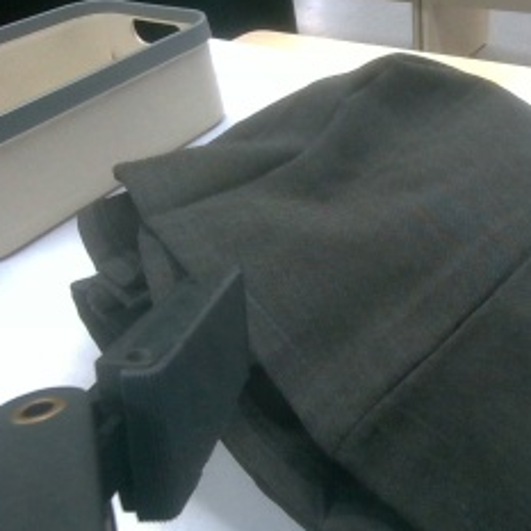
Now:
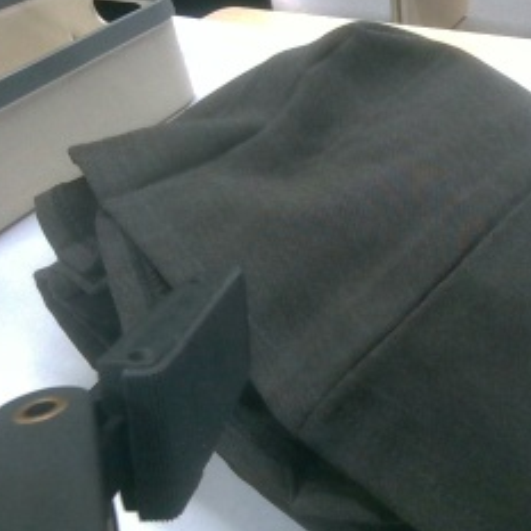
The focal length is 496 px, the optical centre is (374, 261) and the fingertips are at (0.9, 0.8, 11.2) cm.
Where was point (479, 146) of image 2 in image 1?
[513, 178]
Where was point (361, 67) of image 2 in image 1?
[397, 97]
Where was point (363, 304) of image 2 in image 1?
[399, 329]
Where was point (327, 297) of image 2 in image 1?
[363, 321]
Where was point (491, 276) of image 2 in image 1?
[524, 307]
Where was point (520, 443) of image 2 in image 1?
out of view
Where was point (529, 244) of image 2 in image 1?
out of view
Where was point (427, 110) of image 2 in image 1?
[461, 141]
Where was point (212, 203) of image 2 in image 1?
[252, 224]
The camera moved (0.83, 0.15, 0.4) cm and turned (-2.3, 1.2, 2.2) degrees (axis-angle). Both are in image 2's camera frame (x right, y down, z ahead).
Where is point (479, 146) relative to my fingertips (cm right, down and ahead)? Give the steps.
Same point in image 1: (513, 178)
Lens distortion: small
With the camera's turn undone = (513, 178) rotated by (2.3, -1.2, -2.2) degrees = (499, 153)
Disparity in x = 499 - 479 = 20 px
Pixels from centre = 499 - 374 = 125 px
Depth = (focal length × move right - pixels from centre × move ahead) / disparity = (496 × 0.83 - 125 × 0.4) / 20 = (411.68 - 50) / 20 = 361.68 / 20 = 18.1 cm
Right of the camera = (x - centre x) × depth / focal length = (479 - 374) × 18.1 / 496 = 3.8 cm
Down from the camera = (y - centre y) × depth / focal length = (146 - 261) × 18.1 / 496 = -4.2 cm
Offset = (right, down, depth) - fingertips = (3.8, -4.2, 18.1) - (0.9, 0.8, 11.2) = (2.9, -5.0, 6.9) cm
Between the fingers? no
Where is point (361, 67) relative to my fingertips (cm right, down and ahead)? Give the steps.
Same point in image 1: (397, 97)
Lens distortion: small
With the camera's turn undone = (397, 97) rotated by (2.3, -1.2, -2.2) degrees = (380, 74)
Disparity in x = 380 - 361 = 19 px
Pixels from centre = 380 - 374 = 6 px
Depth = (focal length × move right - pixels from centre × move ahead) / disparity = (496 × 0.83 - 6 × 0.4) / 19 = (411.68 - 2.4) / 19 = 409.28 / 19 = 21.5 cm
Right of the camera = (x - centre x) × depth / focal length = (361 - 374) × 21.5 / 496 = -0.6 cm
Down from the camera = (y - centre y) × depth / focal length = (67 - 261) × 21.5 / 496 = -8.4 cm
Offset = (right, down, depth) - fingertips = (-0.6, -8.4, 21.5) - (0.9, 0.8, 11.2) = (-1.5, -9.2, 10.3) cm
Between the fingers? no
